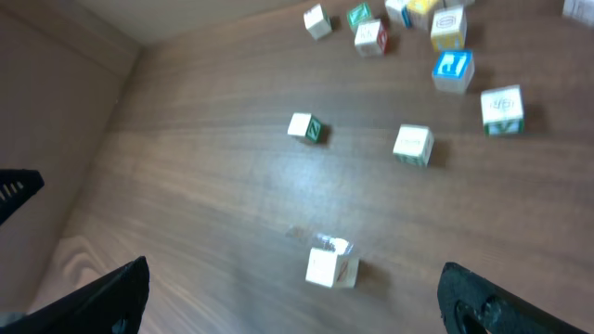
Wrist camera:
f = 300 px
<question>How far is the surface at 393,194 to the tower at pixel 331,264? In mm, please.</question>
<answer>about 108mm</answer>
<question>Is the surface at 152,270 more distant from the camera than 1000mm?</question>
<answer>no</answer>
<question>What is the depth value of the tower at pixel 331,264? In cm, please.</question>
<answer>about 27.9cm</answer>
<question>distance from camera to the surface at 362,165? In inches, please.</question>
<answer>about 14.2in</answer>
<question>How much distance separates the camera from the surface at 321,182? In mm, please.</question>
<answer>about 387mm</answer>
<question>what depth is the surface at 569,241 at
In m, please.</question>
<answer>about 0.237m</answer>
